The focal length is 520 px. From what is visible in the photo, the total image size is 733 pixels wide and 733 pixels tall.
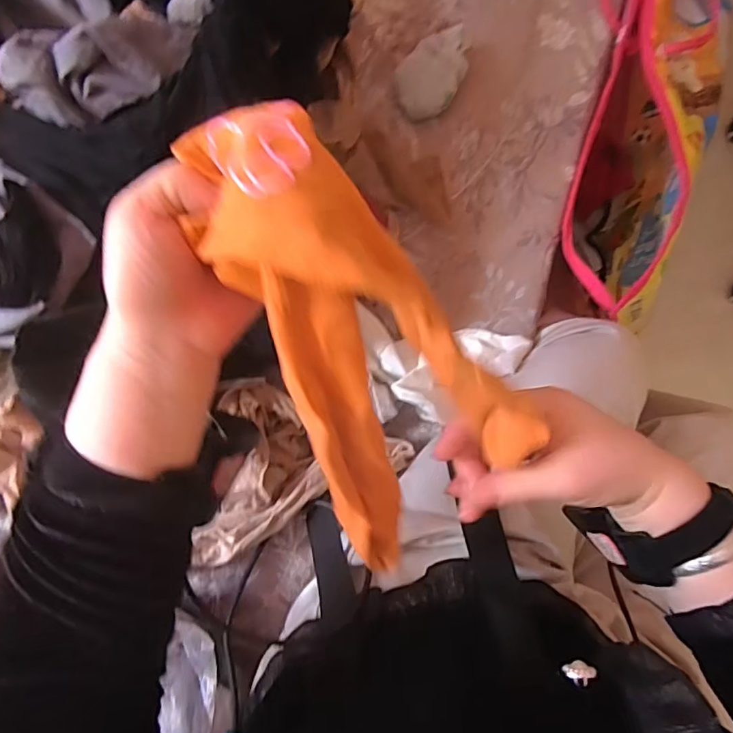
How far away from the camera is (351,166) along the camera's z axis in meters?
0.500

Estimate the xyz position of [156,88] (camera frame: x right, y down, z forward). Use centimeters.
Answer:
(-13.5, -17.9, 34.6)

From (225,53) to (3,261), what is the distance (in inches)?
7.83

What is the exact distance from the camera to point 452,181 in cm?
52.7

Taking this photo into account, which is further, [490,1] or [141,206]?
[490,1]

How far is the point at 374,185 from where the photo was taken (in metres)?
0.502

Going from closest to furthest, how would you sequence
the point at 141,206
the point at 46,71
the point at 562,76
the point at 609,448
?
1. the point at 141,206
2. the point at 609,448
3. the point at 46,71
4. the point at 562,76

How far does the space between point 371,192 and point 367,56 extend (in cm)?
14.0

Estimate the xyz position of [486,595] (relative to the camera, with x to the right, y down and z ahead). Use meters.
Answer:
(0.084, 0.160, 0.353)

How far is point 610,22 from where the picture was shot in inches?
22.09

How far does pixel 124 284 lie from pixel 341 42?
0.358 meters

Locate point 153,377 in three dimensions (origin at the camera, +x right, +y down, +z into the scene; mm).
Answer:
(-102, 6, 252)

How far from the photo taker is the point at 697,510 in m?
0.285

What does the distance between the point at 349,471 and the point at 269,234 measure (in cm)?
13.8

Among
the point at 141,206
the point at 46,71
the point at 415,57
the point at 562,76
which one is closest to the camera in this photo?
the point at 141,206

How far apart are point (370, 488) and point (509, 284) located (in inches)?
13.08

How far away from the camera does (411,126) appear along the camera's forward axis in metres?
0.523

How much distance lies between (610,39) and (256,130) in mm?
519

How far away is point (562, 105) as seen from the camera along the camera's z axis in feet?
1.830

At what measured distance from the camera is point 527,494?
0.284m

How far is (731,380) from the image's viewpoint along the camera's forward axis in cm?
101.3

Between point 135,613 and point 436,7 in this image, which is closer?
point 135,613

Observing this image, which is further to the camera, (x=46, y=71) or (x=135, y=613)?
(x=46, y=71)
